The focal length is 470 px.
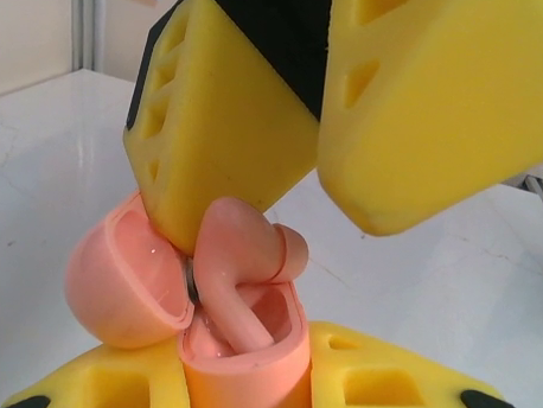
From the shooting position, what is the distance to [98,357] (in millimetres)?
72

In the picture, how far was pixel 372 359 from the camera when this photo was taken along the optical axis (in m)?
0.07

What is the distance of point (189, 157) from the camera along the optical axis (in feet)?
0.31

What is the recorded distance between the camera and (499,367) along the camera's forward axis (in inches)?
13.81

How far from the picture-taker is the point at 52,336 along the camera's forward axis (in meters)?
0.30

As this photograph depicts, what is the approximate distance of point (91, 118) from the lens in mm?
581

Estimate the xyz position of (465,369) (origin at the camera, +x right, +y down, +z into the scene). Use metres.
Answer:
(0.136, 0.116, 0.343)

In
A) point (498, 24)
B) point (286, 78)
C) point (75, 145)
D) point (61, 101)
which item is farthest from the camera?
point (61, 101)

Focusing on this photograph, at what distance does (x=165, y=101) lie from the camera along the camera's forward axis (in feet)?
0.34

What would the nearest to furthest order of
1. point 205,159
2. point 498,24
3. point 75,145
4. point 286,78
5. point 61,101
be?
point 498,24 → point 205,159 → point 286,78 → point 75,145 → point 61,101

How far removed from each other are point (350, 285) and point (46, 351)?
0.23 m

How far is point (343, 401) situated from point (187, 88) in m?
0.07

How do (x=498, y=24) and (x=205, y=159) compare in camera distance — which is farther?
(x=205, y=159)

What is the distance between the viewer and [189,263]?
0.09 meters

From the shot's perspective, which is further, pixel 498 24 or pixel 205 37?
pixel 205 37

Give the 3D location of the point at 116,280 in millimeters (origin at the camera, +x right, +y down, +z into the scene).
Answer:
(-22, 11, 66)

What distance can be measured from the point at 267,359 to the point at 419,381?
0.02 m

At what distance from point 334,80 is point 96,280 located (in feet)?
0.14

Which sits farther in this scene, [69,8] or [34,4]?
[69,8]

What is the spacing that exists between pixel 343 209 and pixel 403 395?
3.1 centimetres

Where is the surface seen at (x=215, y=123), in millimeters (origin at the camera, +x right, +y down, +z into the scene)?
(-13, -18, 102)

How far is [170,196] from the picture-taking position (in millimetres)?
90
